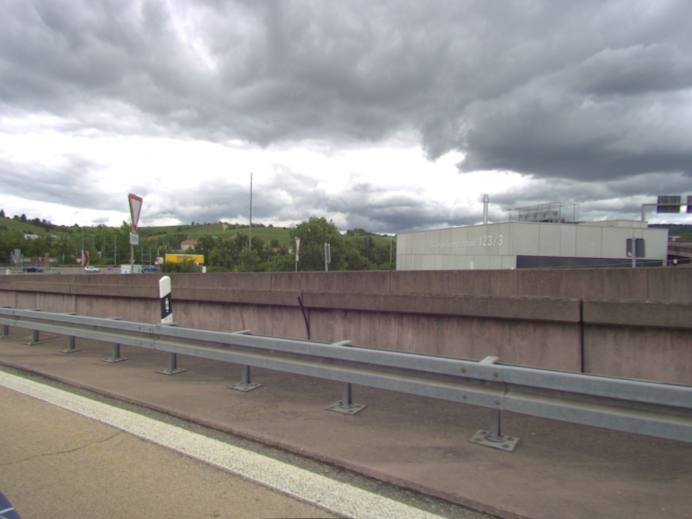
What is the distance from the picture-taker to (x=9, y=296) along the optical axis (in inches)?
400

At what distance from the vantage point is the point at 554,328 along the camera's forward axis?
13.2 feet

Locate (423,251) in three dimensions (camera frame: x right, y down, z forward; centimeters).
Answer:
(1297, -122, 7442)

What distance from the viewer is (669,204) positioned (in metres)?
73.9

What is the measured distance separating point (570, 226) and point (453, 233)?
15483 millimetres

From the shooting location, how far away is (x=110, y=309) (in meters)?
7.80

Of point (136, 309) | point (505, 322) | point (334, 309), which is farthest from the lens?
point (136, 309)

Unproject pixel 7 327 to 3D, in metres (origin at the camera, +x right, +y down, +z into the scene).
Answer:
(-6.80, 1.32, 8.16)

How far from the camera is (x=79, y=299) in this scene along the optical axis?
27.6ft

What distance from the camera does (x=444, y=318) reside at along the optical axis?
450 cm

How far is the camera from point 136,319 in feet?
24.2

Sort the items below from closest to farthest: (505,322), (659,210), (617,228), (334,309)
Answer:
(505,322) → (334,309) → (617,228) → (659,210)

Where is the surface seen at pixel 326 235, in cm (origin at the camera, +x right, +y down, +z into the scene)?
(-362, -422, 7732)

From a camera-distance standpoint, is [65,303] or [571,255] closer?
[65,303]

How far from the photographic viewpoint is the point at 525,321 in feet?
13.6

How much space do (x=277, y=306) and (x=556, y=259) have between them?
55214 mm

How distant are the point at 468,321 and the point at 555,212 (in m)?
84.6

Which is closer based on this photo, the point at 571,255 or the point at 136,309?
the point at 136,309

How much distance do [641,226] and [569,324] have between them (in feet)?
248

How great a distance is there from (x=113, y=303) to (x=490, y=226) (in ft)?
178

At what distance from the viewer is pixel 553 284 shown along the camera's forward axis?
10.5 metres

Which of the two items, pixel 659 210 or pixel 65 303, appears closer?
pixel 65 303

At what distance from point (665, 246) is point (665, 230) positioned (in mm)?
1977
